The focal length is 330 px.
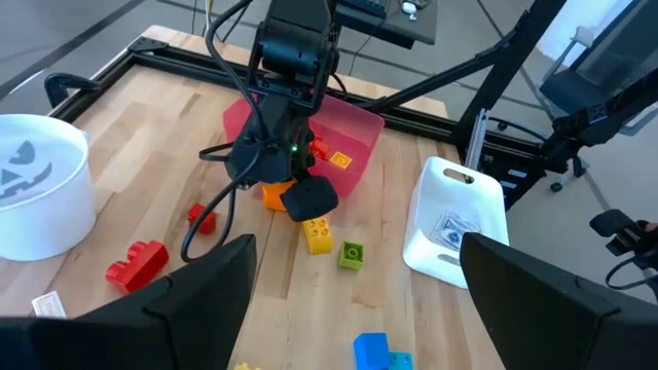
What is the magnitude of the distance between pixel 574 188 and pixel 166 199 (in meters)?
2.647

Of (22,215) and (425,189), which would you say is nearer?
(22,215)

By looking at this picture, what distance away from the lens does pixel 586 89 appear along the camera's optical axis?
218.9 cm

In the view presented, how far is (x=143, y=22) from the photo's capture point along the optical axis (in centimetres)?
243.9

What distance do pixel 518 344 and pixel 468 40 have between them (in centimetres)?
416.0

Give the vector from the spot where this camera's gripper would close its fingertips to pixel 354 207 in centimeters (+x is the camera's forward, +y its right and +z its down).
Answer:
(46.0, 2.8, 1.3)

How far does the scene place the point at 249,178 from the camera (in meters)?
0.343

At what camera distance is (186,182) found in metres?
0.520

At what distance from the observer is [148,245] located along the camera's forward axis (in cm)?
40.6

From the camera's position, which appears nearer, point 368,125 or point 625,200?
point 368,125

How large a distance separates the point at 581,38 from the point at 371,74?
136.0 cm

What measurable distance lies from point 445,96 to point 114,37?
2445mm

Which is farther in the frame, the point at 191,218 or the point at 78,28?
the point at 78,28

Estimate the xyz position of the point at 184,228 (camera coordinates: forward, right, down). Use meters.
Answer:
(0.466, -0.207, 0.057)

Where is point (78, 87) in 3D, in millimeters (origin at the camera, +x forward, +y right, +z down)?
(569, -438, -173)

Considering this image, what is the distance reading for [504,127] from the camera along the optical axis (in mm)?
861

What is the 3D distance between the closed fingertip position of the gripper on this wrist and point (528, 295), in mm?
49

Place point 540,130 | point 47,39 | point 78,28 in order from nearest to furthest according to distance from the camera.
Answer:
1. point 47,39
2. point 78,28
3. point 540,130

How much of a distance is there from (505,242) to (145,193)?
0.536 meters

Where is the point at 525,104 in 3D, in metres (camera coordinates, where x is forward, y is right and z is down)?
(2.953, 1.734, -0.750)

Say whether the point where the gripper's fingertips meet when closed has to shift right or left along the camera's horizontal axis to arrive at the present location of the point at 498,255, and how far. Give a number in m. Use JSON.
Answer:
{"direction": "right", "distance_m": 0.034}

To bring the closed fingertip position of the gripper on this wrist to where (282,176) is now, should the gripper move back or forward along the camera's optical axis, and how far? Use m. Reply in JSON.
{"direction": "forward", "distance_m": 0.231}

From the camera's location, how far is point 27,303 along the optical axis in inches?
14.25

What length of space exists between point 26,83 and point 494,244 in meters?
2.450

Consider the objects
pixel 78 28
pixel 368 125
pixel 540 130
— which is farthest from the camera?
pixel 540 130

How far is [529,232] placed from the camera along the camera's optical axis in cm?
188.5

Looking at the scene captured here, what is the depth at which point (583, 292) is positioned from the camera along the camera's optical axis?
0.066 metres
